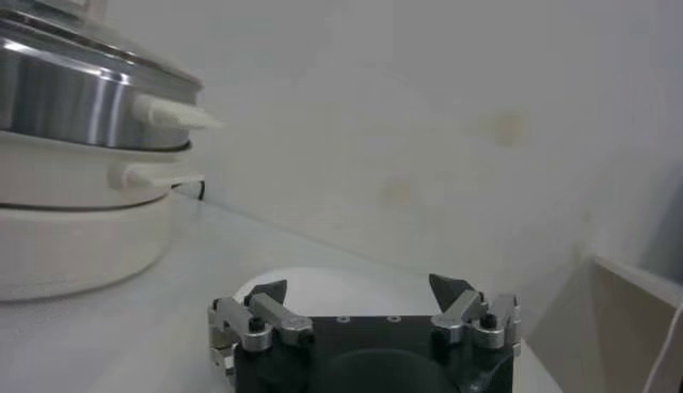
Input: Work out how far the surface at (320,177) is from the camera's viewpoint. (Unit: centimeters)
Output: 67.8 cm
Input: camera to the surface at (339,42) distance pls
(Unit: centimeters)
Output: 63.5 cm
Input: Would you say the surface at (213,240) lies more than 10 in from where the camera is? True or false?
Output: true
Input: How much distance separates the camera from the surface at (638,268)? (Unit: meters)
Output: 0.666 m
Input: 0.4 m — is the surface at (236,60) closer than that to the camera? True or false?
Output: false
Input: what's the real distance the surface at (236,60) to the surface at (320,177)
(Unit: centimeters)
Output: 26.9 cm
